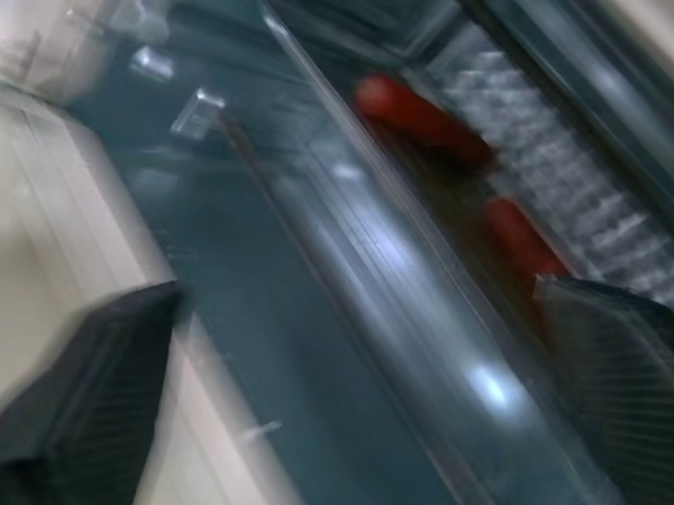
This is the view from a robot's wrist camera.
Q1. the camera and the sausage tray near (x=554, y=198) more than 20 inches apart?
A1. No

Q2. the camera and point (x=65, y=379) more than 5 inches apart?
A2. No

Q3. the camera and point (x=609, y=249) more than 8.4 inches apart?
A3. Yes

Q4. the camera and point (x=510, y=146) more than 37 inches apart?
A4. No

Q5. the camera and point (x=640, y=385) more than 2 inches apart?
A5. Yes

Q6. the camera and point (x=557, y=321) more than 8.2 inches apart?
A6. No

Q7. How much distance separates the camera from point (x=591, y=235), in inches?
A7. About 13.5 inches

